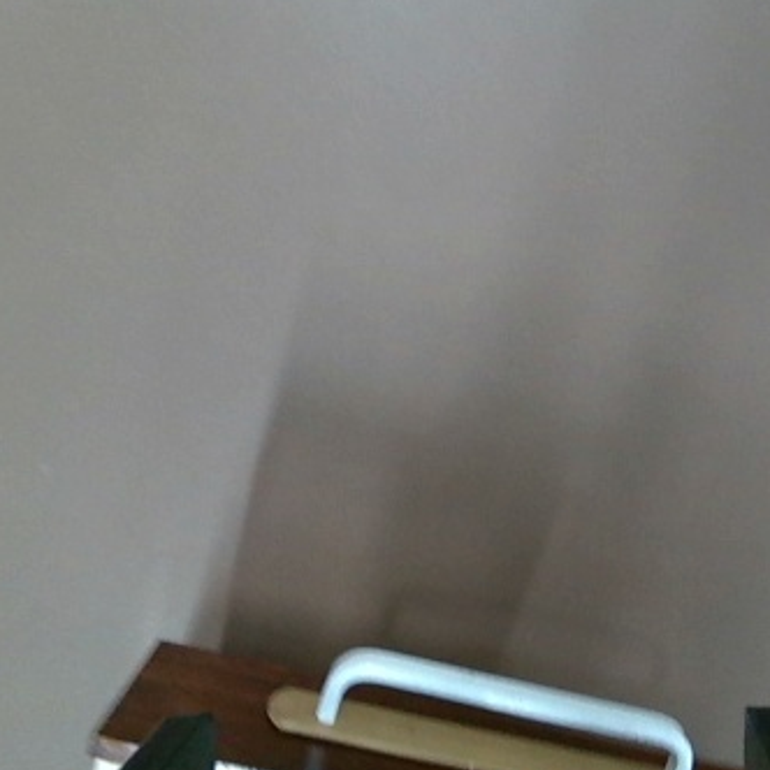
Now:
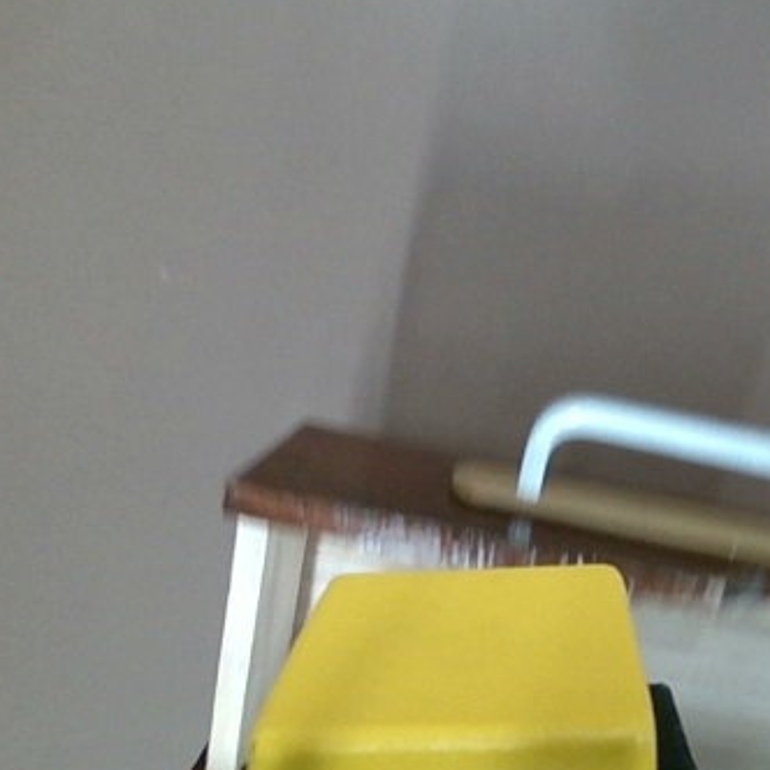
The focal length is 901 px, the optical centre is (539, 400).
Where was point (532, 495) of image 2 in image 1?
[327, 725]
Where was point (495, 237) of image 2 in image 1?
[331, 455]
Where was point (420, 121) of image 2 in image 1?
[275, 364]
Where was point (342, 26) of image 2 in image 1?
[213, 287]
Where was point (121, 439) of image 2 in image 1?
[2, 593]
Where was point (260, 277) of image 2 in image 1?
[133, 472]
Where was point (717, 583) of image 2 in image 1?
out of view
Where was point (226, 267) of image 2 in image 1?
[104, 463]
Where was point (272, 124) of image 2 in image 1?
[150, 355]
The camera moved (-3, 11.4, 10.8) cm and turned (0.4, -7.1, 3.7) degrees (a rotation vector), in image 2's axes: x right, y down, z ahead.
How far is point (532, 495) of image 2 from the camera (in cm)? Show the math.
Same point in image 1: (327, 725)
Lens distortion: small
With the camera's turn undone = (327, 725) rotated by (-0.4, 7.1, -3.7) degrees = (463, 735)
Disparity in y = 735 - 495 = 240 px
Pixels from centre = 735 - 400 = 335 px
Depth = (focal length * move down - pixels from centre * move ahead) / disparity = (901 * 11.4 - 335 * 10.8) / 240 = (10271.4 - 3618) / 240 = 6653.4 / 240 = 27.7 cm
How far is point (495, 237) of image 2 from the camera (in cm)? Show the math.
Same point in image 1: (331, 455)
Lens distortion: small
With the camera's turn undone = (331, 455) rotated by (-0.4, 7.1, -3.7) degrees = (450, 470)
Disparity in y = 470 - 237 = 233 px
Pixels from centre = 470 - 400 = 70 px
Depth = (focal length * move down - pixels from centre * move ahead) / disparity = (901 * 11.4 - 70 * 10.8) / 233 = (10271.4 - 756) / 233 = 9515.4 / 233 = 40.8 cm
